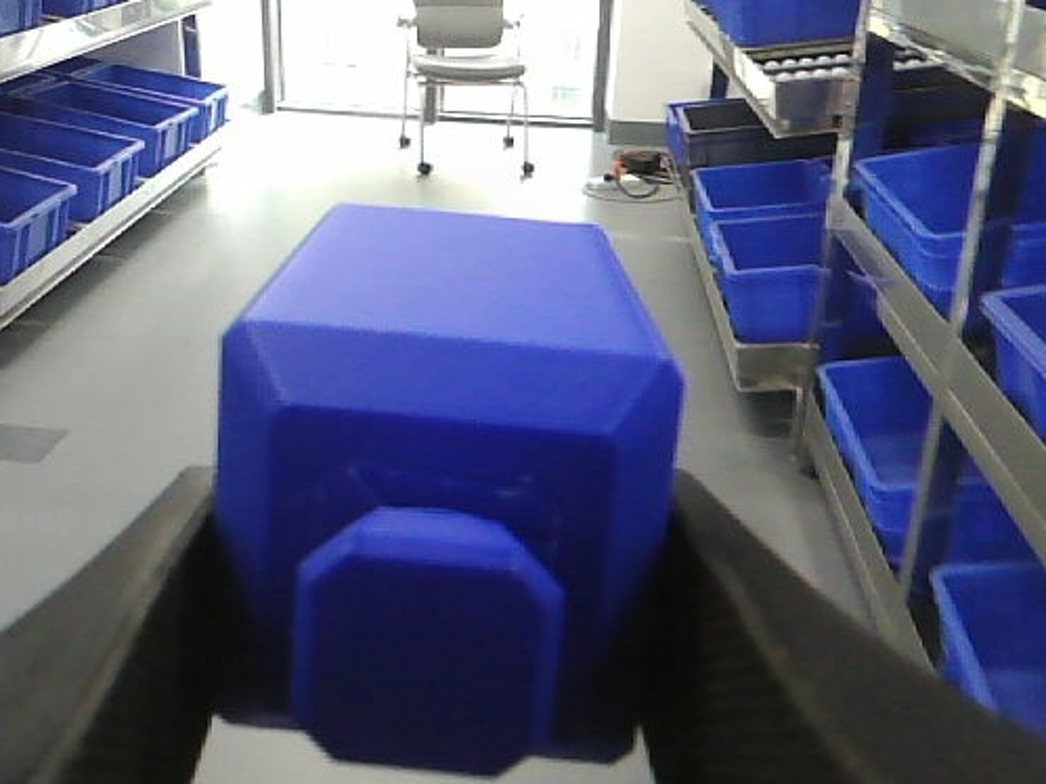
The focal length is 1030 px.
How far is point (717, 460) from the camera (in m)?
2.162
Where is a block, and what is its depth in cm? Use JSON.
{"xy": [451, 424], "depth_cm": 9.4}
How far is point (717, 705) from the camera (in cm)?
8.8
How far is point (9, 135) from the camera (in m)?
3.108
